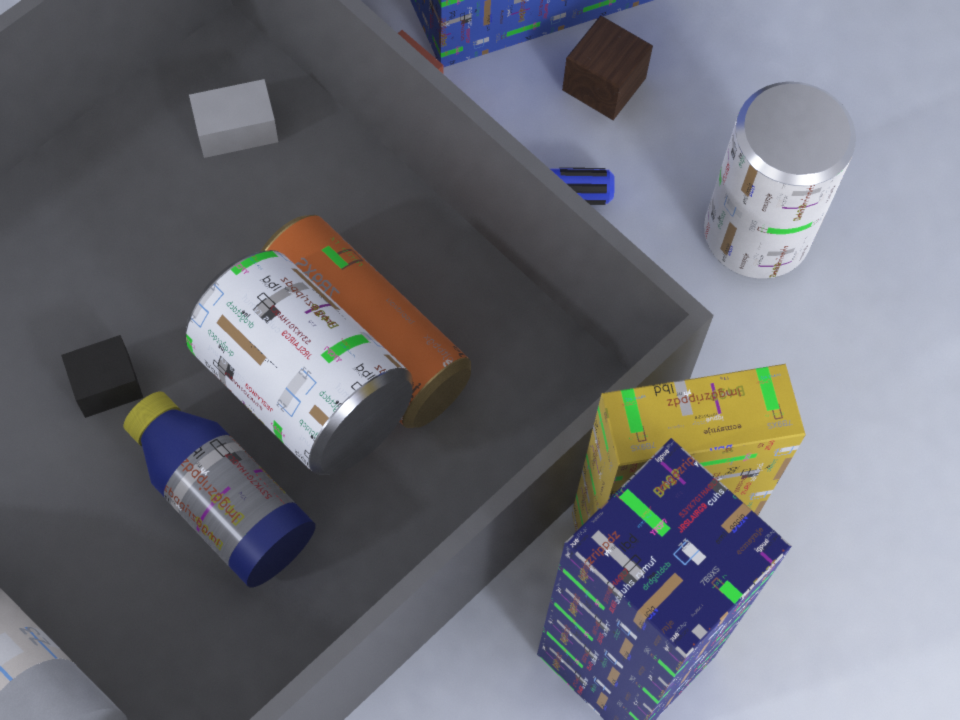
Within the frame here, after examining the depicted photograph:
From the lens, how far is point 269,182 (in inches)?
39.06

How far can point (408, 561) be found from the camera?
89.8cm

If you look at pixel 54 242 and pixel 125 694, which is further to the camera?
pixel 54 242

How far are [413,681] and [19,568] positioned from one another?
0.227 metres

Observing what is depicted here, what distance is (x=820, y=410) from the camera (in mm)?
944

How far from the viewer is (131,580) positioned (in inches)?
35.04

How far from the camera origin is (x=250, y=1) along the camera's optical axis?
3.328 ft

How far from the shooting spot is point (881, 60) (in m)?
1.043

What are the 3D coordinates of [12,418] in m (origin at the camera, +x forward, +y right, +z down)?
(0.926, -0.269, 0.034)

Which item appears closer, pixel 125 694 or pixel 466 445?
pixel 125 694

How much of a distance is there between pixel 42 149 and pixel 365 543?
326 mm

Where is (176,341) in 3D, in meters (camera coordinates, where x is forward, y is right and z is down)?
(0.948, -0.179, -0.011)

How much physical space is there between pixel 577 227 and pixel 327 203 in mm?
191

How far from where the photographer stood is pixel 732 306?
970mm

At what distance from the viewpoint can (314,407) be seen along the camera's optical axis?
826 mm

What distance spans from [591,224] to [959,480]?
0.270m

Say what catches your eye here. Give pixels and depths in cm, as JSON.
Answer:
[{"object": "bottle", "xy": [219, 489], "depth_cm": 86.1}, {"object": "can", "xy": [778, 178], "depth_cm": 86.8}]

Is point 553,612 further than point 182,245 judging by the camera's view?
No
